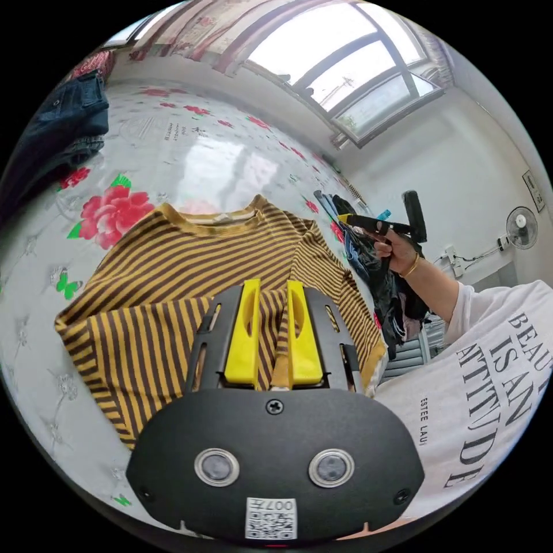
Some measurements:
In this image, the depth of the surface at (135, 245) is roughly 163mm.
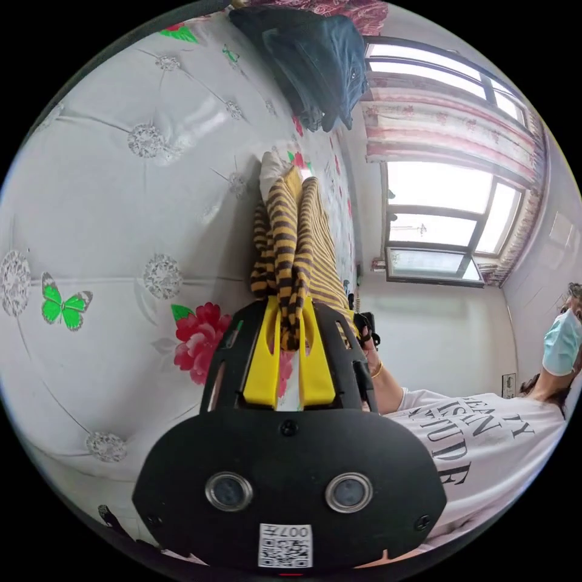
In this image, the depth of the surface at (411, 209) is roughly 1566mm.
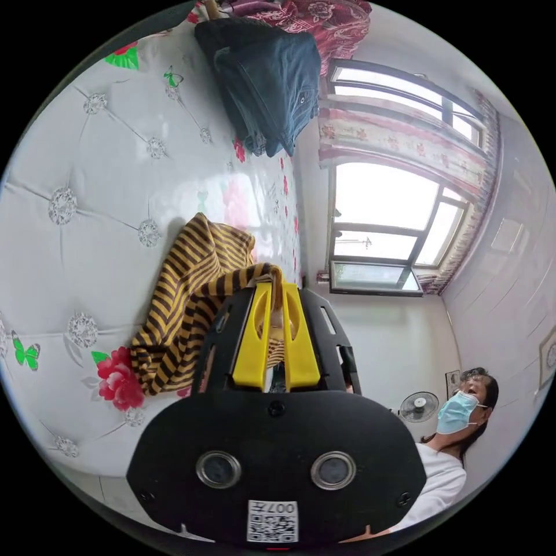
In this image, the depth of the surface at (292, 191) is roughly 1160mm.
